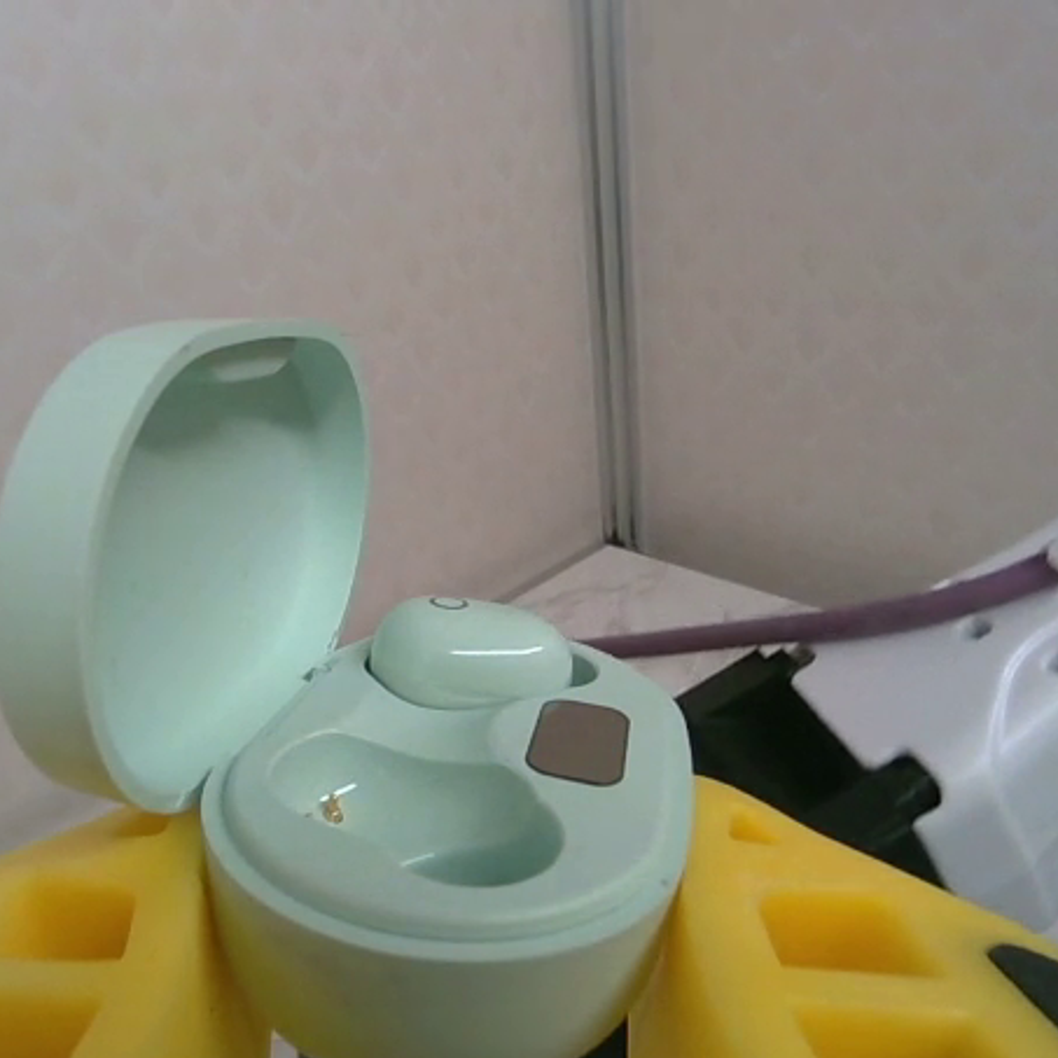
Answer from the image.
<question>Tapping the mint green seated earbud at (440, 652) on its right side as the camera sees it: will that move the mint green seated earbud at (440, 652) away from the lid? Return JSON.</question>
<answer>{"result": "no"}</answer>
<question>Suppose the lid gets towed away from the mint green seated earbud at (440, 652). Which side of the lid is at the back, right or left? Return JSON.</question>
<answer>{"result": "right"}</answer>
